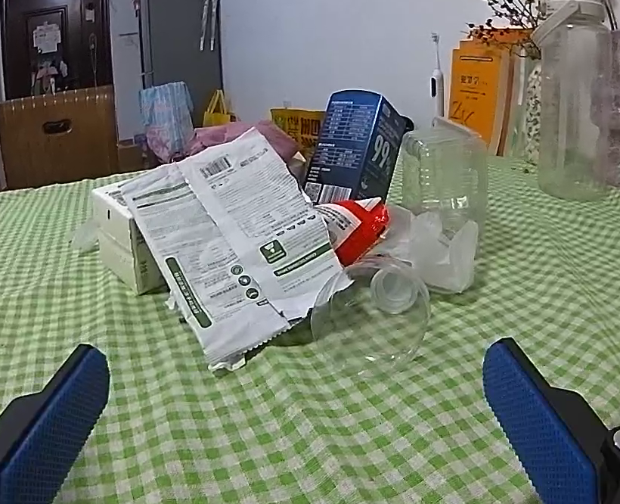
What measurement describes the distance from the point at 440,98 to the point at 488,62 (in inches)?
6.73

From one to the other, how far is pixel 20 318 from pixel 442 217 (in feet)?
1.152

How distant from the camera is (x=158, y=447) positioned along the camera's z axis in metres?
0.198

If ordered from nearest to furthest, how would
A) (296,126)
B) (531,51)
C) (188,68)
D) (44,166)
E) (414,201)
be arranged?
(414,201) < (296,126) < (531,51) < (44,166) < (188,68)

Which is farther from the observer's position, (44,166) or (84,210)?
(44,166)

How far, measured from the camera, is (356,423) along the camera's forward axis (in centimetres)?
21.8

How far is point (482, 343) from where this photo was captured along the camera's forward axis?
273 mm

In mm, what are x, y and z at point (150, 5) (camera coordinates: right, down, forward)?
(-1051, -1610, 2639)

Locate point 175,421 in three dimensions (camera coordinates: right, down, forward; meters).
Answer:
(-0.066, 0.086, 0.216)

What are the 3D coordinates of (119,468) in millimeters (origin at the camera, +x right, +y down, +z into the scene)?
(-86, 101, 186)

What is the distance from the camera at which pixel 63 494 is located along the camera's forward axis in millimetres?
167

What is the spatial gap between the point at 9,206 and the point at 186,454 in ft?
1.989

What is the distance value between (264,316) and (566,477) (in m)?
0.228

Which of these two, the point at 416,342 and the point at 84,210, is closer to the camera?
the point at 416,342

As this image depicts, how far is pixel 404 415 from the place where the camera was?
22.0cm

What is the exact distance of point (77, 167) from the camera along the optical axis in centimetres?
124.3

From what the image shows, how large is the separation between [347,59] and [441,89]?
65.4 centimetres

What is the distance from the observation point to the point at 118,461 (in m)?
0.191

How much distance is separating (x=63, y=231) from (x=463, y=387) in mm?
470

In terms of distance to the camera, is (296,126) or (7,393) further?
(296,126)

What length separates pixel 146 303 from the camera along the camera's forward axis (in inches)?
13.40

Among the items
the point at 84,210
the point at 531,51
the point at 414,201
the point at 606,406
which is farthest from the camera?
the point at 531,51

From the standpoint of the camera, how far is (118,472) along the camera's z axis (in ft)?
0.602
